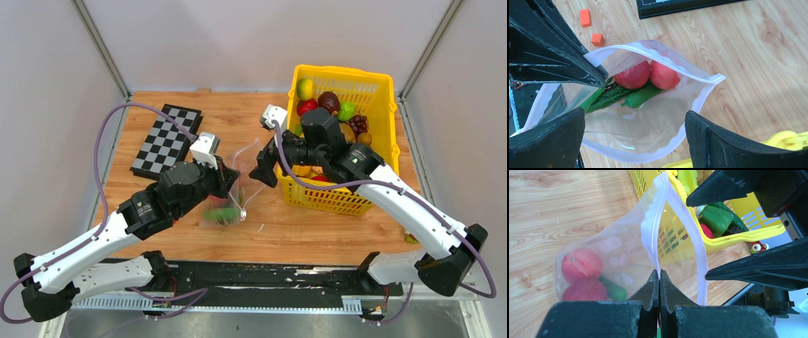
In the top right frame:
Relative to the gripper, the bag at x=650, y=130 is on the right.
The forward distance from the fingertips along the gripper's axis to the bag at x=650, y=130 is 0.116 meters.
